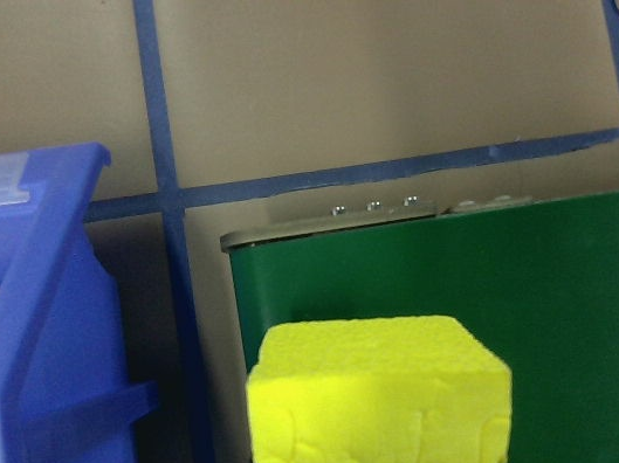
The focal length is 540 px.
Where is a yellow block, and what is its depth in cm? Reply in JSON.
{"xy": [379, 417], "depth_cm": 12.7}
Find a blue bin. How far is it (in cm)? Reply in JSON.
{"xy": [47, 406], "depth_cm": 17.2}
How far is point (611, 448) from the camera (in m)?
0.20
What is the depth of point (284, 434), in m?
0.13
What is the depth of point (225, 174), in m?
0.27
